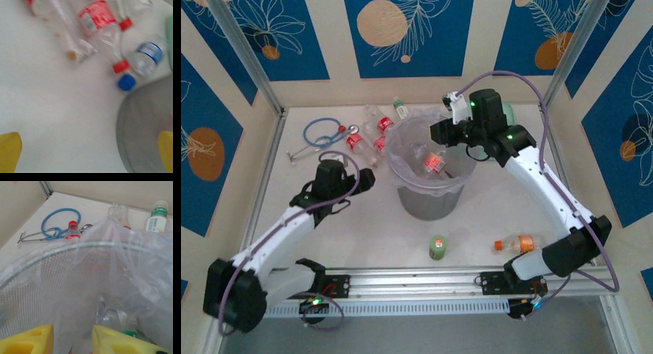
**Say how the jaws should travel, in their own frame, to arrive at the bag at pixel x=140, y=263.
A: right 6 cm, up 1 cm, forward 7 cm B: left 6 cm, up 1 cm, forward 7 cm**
A

